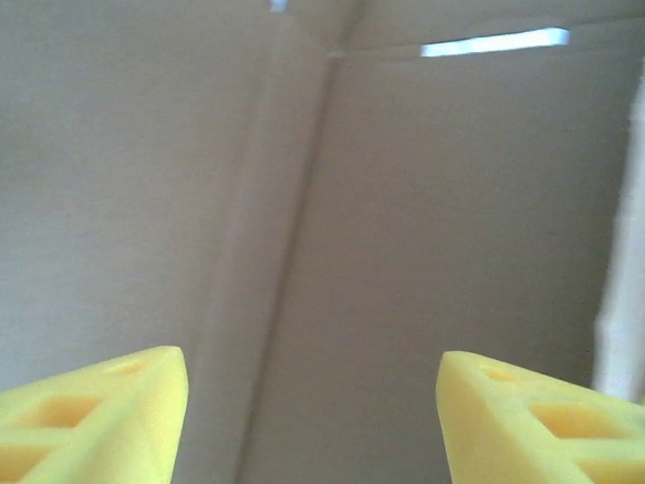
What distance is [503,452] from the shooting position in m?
0.065

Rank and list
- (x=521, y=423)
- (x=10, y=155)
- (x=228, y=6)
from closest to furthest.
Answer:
1. (x=521, y=423)
2. (x=10, y=155)
3. (x=228, y=6)

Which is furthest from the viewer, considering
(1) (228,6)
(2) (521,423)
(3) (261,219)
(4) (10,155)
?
(3) (261,219)

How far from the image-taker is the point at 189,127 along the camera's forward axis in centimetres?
17.0

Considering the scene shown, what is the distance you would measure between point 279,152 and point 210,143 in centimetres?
4.3

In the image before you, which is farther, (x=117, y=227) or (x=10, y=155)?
(x=117, y=227)

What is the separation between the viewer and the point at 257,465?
230 mm

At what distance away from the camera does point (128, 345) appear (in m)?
0.161

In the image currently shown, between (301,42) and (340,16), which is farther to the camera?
(340,16)

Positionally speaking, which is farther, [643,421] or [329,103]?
[329,103]

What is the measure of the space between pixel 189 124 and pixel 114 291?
70mm

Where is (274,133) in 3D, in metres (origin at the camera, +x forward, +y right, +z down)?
(0.210, -0.023, -0.053)

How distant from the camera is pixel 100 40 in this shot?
0.137m

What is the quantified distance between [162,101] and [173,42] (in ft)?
0.074

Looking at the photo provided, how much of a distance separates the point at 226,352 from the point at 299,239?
0.071m

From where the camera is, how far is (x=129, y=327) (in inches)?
6.33

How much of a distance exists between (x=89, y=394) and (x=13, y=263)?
3.17 inches

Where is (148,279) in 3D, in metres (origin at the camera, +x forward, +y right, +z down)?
(0.164, -0.067, 0.014)

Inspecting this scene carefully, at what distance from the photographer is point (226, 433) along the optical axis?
21.1cm

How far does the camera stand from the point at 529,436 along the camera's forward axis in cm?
6.1

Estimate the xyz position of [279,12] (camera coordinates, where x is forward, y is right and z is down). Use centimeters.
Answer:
(20.0, -2.0, -10.8)

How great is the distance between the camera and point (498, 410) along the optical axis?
68 millimetres
